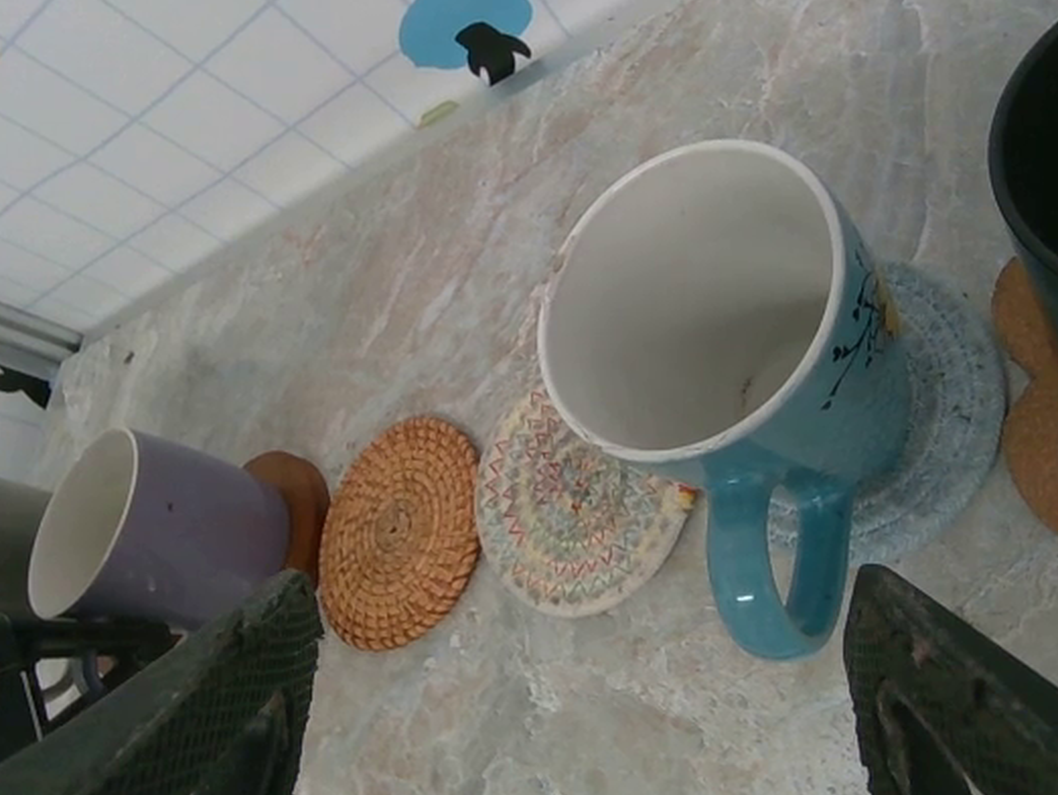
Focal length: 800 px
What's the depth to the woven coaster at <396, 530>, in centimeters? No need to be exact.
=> 37
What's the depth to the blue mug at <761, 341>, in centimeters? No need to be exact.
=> 27
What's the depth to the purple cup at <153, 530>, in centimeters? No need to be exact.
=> 34
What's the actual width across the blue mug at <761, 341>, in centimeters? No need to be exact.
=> 7
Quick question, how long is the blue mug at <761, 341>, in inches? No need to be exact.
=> 4
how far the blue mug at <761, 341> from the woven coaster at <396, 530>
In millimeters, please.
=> 198
